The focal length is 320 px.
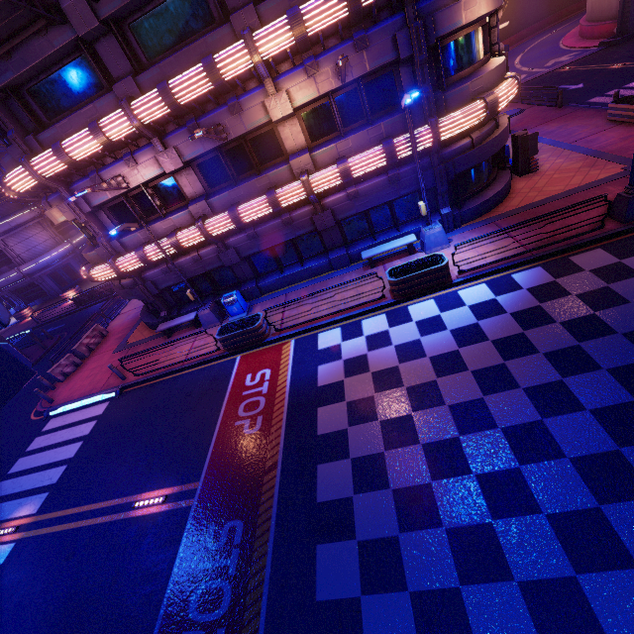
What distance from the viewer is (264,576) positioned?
6887 mm

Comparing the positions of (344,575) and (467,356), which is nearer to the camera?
(344,575)

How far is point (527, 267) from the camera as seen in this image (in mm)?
11125

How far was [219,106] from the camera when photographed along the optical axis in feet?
39.9

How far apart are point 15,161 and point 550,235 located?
2164 centimetres

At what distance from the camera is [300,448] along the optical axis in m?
9.02

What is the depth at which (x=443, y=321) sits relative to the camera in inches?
421

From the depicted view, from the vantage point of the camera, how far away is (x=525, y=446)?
688cm

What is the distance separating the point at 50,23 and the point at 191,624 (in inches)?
709

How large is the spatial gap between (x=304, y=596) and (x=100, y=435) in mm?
11197

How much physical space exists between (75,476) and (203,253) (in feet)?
34.3

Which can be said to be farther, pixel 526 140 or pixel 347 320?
pixel 526 140

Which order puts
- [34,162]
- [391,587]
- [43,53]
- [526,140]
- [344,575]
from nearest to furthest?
[391,587] < [344,575] < [43,53] < [34,162] < [526,140]

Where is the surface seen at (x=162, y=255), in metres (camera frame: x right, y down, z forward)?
(-7.23, -2.91, 14.88)

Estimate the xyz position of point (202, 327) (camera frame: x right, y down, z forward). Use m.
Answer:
(-6.09, 0.55, 16.88)

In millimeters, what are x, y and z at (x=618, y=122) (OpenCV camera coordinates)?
(15835, -10218, 16641)

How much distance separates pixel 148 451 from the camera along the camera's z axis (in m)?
11.4

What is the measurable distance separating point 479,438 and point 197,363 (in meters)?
11.5

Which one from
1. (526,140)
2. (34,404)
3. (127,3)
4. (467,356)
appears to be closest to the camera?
(467,356)

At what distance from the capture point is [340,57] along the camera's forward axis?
9094 mm

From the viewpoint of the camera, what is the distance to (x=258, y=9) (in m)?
10.5

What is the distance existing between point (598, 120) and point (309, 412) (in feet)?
74.5

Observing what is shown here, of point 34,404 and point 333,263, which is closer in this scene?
point 333,263
